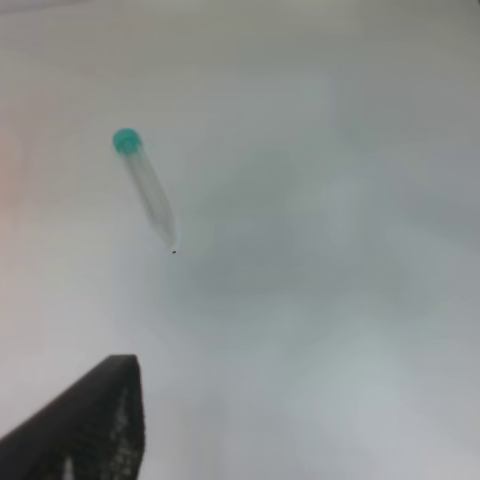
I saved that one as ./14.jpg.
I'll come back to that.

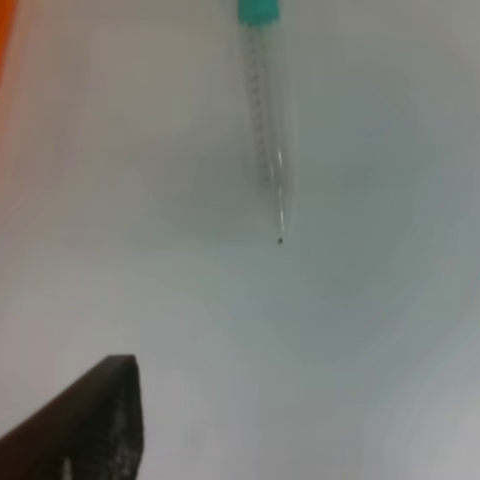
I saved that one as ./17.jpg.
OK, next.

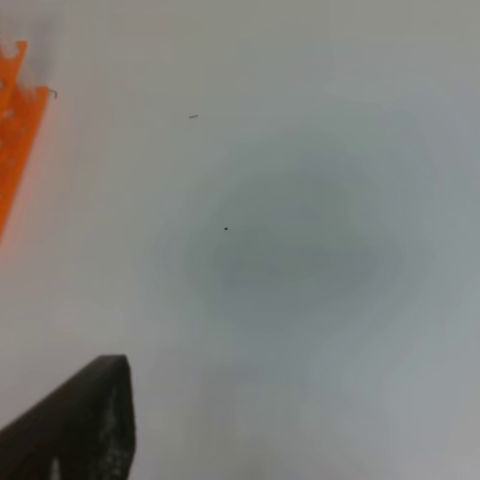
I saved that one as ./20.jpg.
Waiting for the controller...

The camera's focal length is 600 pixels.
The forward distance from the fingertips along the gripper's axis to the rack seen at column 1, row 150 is 0.358 m.
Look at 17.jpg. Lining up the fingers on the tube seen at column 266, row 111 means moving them 0.020 m left and 0.017 m up.
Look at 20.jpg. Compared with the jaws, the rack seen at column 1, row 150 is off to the left.
